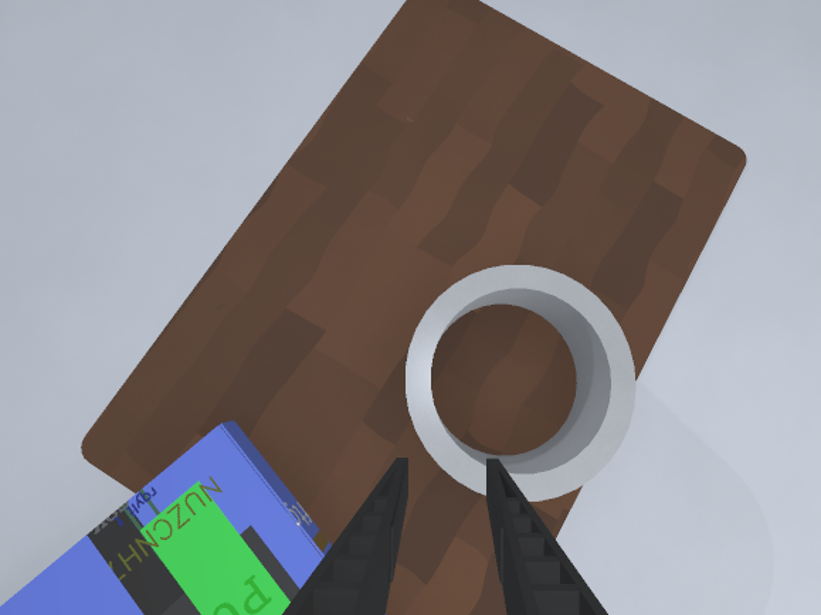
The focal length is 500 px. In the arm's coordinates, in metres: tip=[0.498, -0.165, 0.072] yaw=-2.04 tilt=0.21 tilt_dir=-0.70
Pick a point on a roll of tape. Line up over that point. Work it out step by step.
Roll of tape: pixel (594, 376)
Where the gripper would land: (440, 451)
Gap right in the image ≈ 0.071 m
Gap up in the image ≈ 0.032 m
Image right, in the arm's axes = (cos(yaw), sin(yaw)) = (cos(-2.04), sin(-2.04)) = (-0.452, -0.892)
Image up, in the arm's axes = (-sin(yaw), cos(yaw)) = (0.892, -0.452)
Move = gap right · image right + gap up · image up = 0.071 · (-0.452, -0.892) + 0.032 · (0.892, -0.452) = (-0.004, -0.078) m
Target = tip + move = (0.498, -0.165) + (-0.004, -0.078) = (0.494, -0.243) m
Distance to move = √((-0.004)² + (-0.078)²) = 0.078 m
Lined up to begin with (within 0.02 m)? 0.078 ≥ 0.02, so no
